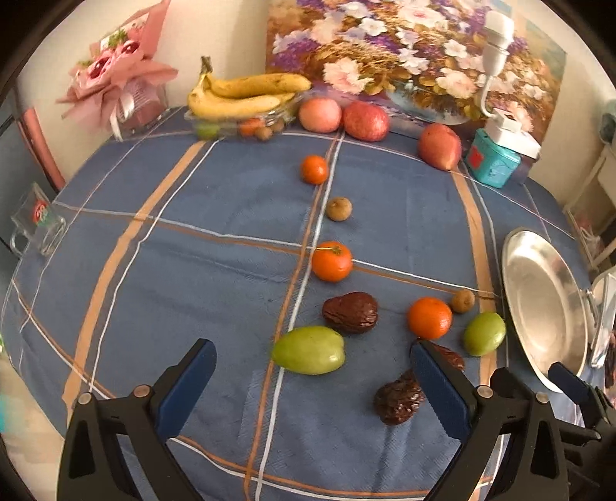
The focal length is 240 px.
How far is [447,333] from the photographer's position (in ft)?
0.637

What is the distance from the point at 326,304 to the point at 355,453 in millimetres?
127

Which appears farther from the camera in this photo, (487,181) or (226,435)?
(487,181)

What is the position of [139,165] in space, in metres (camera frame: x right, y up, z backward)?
(-0.308, 0.188, -0.308)

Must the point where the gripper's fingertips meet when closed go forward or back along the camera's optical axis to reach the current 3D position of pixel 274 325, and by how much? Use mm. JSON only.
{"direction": "forward", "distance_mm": 64}

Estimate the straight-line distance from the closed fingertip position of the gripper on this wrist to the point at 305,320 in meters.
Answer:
0.068

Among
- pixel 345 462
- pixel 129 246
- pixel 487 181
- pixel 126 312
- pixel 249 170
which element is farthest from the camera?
pixel 487 181

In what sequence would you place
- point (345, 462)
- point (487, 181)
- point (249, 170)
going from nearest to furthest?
point (345, 462)
point (249, 170)
point (487, 181)

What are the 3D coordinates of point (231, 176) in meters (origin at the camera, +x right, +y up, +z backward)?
(-0.107, 0.126, -0.284)

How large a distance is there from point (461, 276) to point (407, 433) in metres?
0.173

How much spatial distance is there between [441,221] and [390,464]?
10.63 inches

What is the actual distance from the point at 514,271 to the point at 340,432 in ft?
0.955

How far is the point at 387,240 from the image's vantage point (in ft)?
0.796

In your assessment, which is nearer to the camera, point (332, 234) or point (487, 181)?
point (332, 234)

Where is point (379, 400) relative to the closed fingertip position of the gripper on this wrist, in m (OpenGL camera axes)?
(0.050, -0.060, -0.019)

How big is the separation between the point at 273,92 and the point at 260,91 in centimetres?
2.1

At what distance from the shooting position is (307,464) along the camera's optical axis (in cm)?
13.7

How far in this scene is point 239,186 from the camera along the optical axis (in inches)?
10.77

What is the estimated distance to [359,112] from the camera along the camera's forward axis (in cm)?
30.6

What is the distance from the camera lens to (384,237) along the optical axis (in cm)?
24.4

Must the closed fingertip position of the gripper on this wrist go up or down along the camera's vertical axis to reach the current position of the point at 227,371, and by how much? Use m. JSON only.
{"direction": "down", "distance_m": 0.047}

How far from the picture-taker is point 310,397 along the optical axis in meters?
0.166

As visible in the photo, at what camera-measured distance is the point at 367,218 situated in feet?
0.839

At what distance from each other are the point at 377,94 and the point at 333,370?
43.1cm

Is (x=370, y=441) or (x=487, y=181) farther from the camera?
(x=487, y=181)

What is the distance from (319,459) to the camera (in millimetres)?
139

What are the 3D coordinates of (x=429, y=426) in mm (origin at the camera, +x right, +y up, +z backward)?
(100, -132, -152)
